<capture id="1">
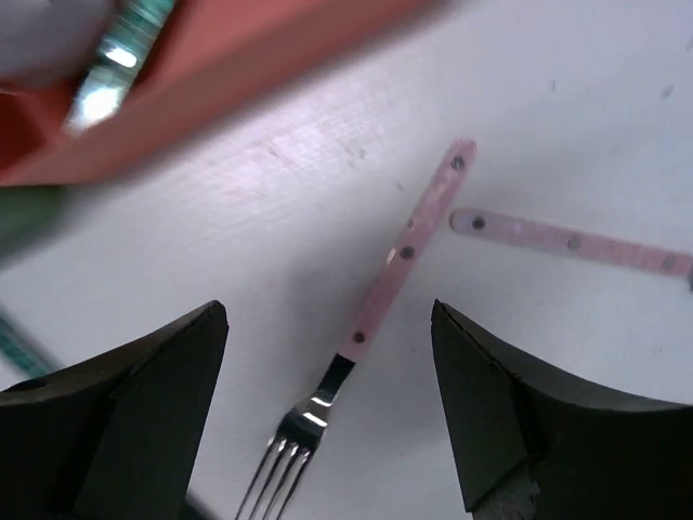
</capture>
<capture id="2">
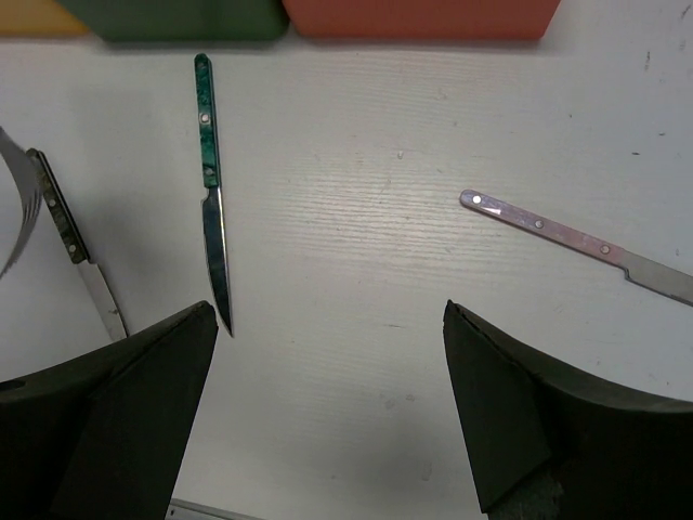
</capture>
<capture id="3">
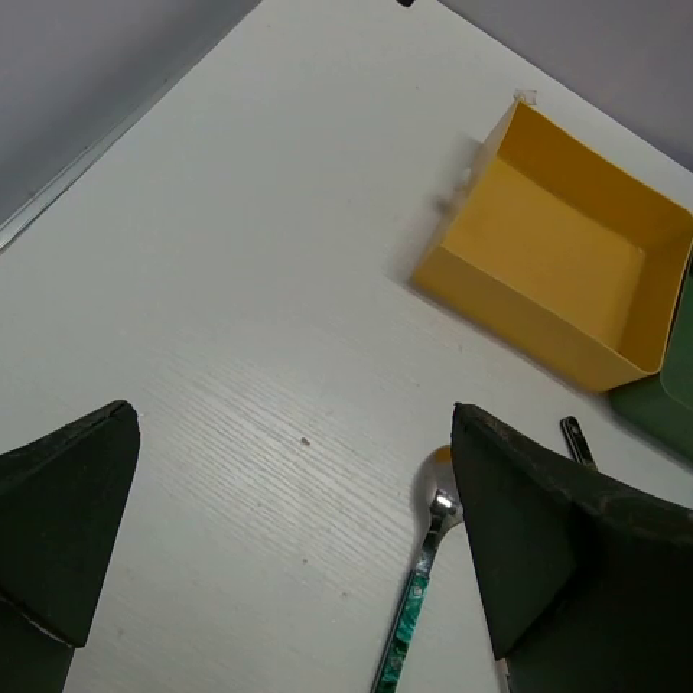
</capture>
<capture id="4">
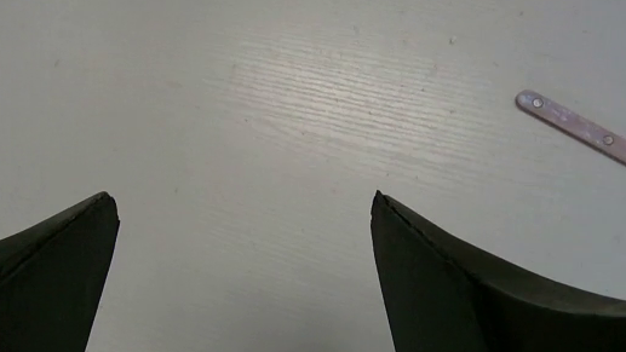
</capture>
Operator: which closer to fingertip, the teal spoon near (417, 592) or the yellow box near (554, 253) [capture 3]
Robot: the teal spoon
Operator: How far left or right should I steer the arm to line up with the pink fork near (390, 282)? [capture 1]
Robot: right: 3 cm
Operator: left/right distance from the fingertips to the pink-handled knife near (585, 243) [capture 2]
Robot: right: 17 cm
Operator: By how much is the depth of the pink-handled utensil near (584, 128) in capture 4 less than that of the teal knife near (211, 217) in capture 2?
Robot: 5 cm
